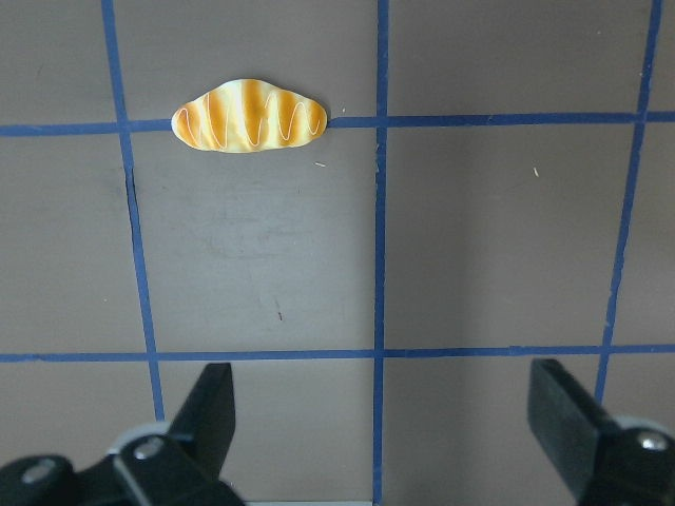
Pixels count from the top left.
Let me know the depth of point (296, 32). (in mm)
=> 429
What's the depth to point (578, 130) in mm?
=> 452
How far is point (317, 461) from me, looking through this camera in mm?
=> 556
